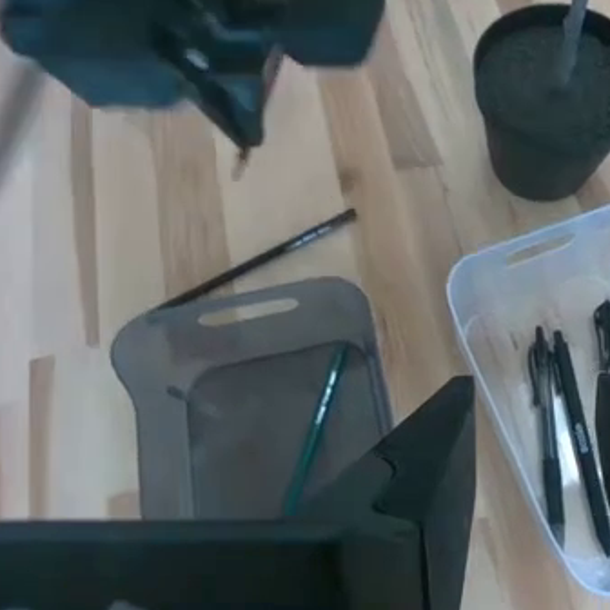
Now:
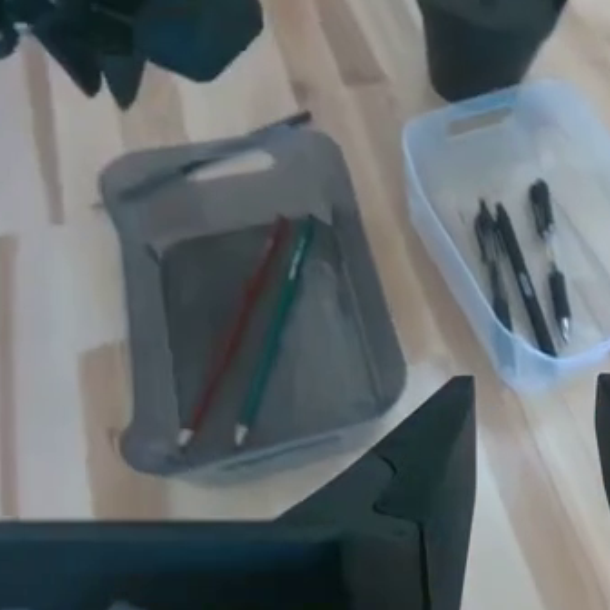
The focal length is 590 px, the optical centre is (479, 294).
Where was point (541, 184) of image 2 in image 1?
[609, 306]
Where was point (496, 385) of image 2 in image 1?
[540, 556]
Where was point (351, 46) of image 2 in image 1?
[404, 121]
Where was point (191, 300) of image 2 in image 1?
[220, 440]
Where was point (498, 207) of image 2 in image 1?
[556, 336]
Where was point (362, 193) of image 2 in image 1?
[406, 309]
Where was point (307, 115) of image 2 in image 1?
[352, 212]
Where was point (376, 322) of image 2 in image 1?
hidden
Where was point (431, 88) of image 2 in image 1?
[491, 173]
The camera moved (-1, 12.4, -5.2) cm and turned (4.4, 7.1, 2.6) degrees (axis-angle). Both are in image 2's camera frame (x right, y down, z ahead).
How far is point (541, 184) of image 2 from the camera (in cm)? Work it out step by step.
Same point in image 1: (609, 306)
Lens distortion: small
Corrected for the turn = (609, 306) rotated by (-4.4, -7.1, -2.6) degrees = (536, 347)
Disparity in y = 347 - 184 = 163 px
Pixels from centre = 347 - 294 = 53 px
Depth = (focal length * move down - pixels from centre * move ahead) / disparity = (590 * 12.4 - 53 * (-5.2)) / 163 = (7316 - (-275.6)) / 163 = 7591.6 / 163 = 46.6 cm
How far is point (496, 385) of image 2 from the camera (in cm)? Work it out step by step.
Same point in image 1: (540, 556)
Lens distortion: small
Corrected for the turn = (540, 556) rotated by (-4.4, -7.1, -2.6) degrees = (481, 609)
Disparity in y = 609 - 385 = 224 px
Pixels from centre = 609 - 294 = 315 px
Depth = (focal length * move down - pixels from centre * move ahead) / disparity = (590 * 12.4 - 315 * (-5.2)) / 224 = (7316 - (-1638)) / 224 = 8954 / 224 = 40.0 cm
